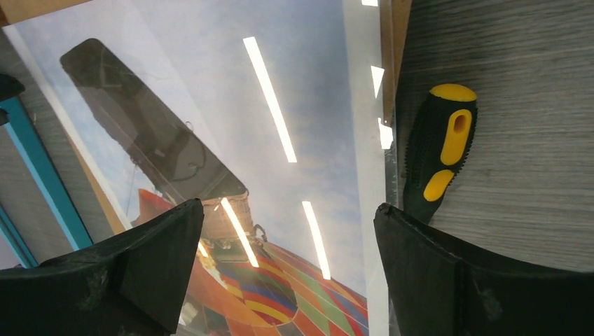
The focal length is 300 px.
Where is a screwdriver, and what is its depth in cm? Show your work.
Location: (442, 132)
Opposite edges: (408, 142), (464, 161)
Size in the image = √((464 - 408)² + (161 - 142)²) = 59 px
Physical size ≈ 2.9 cm
Distance from the camera = focal length × physical size / size in the image = 300 × 2.9 / 59 = 14.7 cm
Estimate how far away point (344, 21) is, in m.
0.147
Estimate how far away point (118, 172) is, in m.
0.299
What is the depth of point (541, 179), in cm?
16.1
